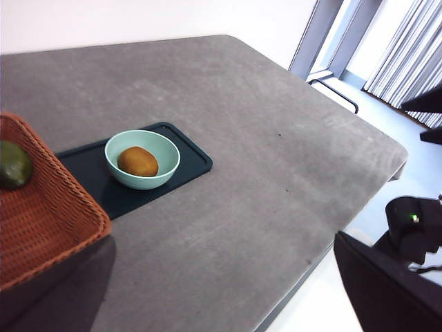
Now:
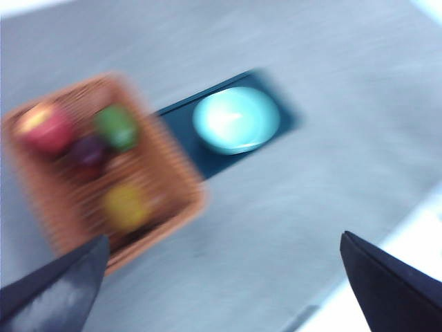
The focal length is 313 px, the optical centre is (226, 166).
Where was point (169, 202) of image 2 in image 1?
[69, 243]
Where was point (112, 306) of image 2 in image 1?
out of view
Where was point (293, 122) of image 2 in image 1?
[206, 165]
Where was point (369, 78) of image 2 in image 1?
[270, 132]
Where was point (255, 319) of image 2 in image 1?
out of view
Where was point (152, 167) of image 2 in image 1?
[51, 207]
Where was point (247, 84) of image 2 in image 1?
[160, 133]
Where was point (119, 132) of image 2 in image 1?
[11, 165]
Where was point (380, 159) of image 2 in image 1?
[289, 195]
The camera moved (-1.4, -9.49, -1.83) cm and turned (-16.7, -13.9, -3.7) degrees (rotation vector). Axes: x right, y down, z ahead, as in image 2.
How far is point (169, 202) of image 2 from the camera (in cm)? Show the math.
Same point in image 1: (69, 243)
Lens distortion: small
Corrected for the turn = (69, 243) rotated by (16.7, 13.9, 3.7) degrees = (157, 141)
Shift in y = 141 - 202 = -61 px
Pixels from centre = 141 - 166 = -25 px
Depth = (focal length × move down - pixels from centre × move ahead) / shift = (313 × (-9.49) - (-25) × (-1.83)) / (-61) = (-2970.37 - 45.75) / (-61) = -3016.12 / (-61) = 49.4 cm
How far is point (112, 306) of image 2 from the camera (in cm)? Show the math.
Same point in image 1: out of view, so can't triangulate
Depth by eye ≈ 41.7 cm
